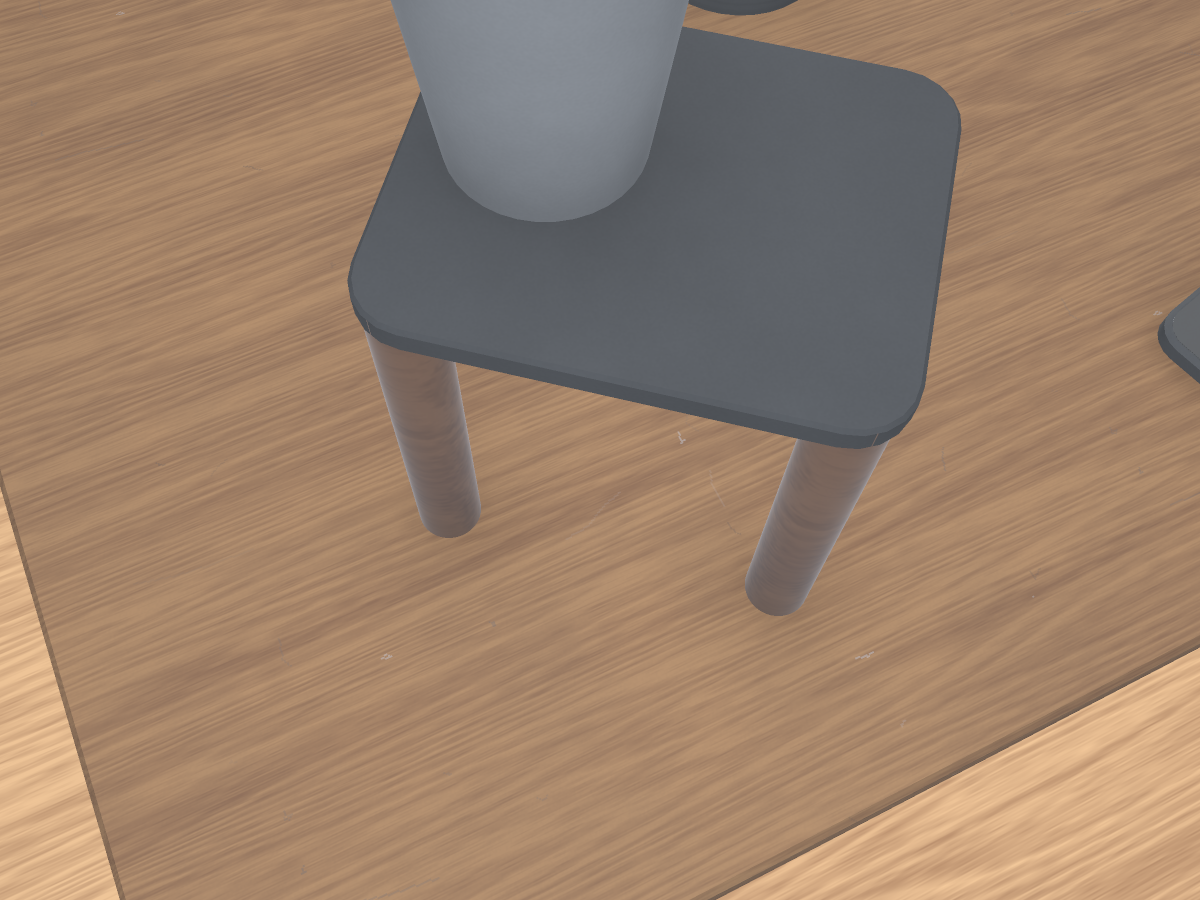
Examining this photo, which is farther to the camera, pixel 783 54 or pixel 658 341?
pixel 783 54

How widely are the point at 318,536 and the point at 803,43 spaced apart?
10.07 inches

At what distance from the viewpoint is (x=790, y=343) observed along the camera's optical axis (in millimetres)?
252

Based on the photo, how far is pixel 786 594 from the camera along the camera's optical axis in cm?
33.3

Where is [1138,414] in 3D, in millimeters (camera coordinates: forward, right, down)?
(381, 171, -11)

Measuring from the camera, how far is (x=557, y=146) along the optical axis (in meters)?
0.238

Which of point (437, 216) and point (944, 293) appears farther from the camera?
point (944, 293)

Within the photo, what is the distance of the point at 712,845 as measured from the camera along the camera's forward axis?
321mm

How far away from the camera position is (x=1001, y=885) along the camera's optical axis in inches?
39.75

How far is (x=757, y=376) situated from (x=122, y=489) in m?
0.213

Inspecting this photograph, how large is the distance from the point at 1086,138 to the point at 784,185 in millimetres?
215

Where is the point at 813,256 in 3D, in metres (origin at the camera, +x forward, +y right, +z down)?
(0.262, 0.047, -0.042)

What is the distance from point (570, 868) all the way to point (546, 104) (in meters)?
0.199

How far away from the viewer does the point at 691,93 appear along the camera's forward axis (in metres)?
0.282

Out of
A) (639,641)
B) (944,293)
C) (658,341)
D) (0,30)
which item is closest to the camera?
(658,341)

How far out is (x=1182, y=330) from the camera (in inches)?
15.19

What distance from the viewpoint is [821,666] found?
0.343 m

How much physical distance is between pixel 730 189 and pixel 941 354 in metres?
0.148

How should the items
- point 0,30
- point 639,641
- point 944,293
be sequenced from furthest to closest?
point 0,30 → point 944,293 → point 639,641

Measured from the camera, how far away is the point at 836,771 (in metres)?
0.330

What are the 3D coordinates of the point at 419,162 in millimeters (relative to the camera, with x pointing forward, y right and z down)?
(271, -41, -65)

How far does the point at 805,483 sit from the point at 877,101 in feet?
0.301
